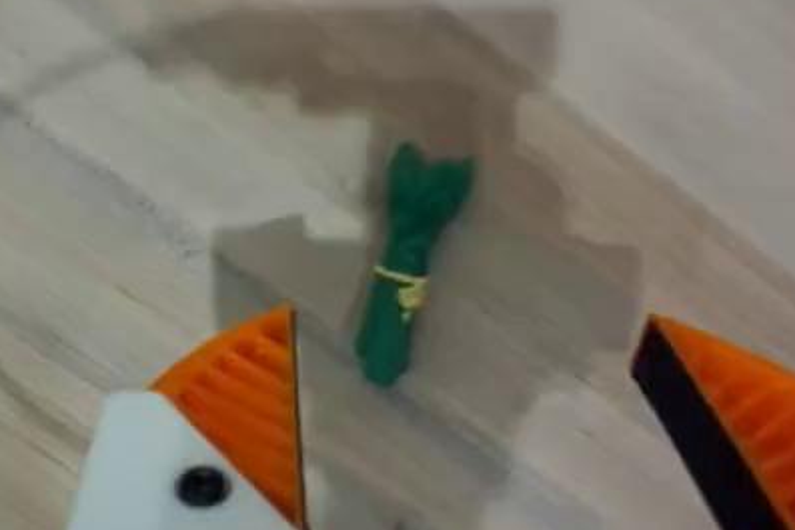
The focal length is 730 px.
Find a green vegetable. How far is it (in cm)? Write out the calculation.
Location: (407, 261)
Edge pixels: (379, 385), (433, 163)
Span in the image = √((433 − 379)² + (385 − 163)²) = 228 px
Real span ≈ 9.7 cm
Distance = focal length × real span ÷ span in the image = 730 × 9.7 ÷ 228 = 31.1 cm
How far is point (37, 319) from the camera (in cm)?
34.0
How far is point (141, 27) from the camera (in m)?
0.31
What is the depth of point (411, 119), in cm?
30.9
